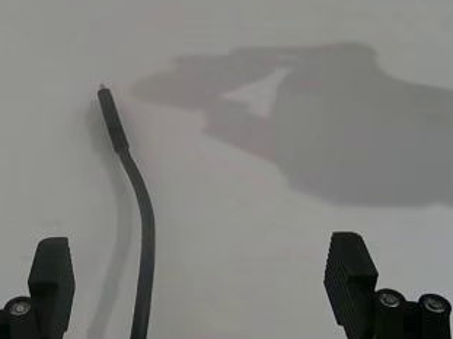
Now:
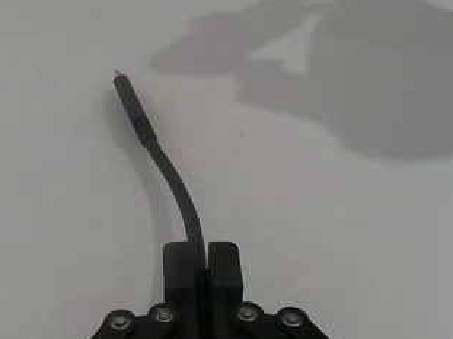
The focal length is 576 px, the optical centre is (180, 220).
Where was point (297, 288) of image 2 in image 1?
[232, 304]
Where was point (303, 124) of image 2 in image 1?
[260, 163]
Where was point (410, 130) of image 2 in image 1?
[351, 179]
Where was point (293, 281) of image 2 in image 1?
[229, 298]
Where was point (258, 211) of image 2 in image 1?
[208, 234]
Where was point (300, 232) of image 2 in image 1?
[242, 256]
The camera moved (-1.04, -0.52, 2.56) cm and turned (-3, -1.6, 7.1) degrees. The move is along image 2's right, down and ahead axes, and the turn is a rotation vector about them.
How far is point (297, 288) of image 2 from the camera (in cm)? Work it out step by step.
Match in image 1: (232, 304)
Lens distortion: small
With the camera's turn undone = (232, 304) rotated by (3, 1.6, -7.1) degrees = (256, 266)
Disparity in x = 256 - 297 = -41 px
Pixels from centre = 256 - 180 = 76 px
Depth = (focal length × move right - pixels from centre × move ahead) / disparity = (576 × (-1.04) - 76 × 2.56) / (-41) = (-599.04 - 194.56) / (-41) = -793.6 / (-41) = 19.4 cm
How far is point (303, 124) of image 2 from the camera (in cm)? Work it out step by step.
Match in image 1: (260, 163)
Lens distortion: small
With the camera's turn undone = (260, 163) rotated by (3, 1.6, -7.1) degrees = (267, 122)
Disparity in x = 267 - 303 = -36 px
Pixels from centre = 267 - 180 = 87 px
Depth = (focal length × move right - pixels from centre × move ahead) / disparity = (576 × (-1.04) - 87 × 2.56) / (-36) = (-599.04 - 222.72) / (-36) = -821.76 / (-36) = 22.8 cm
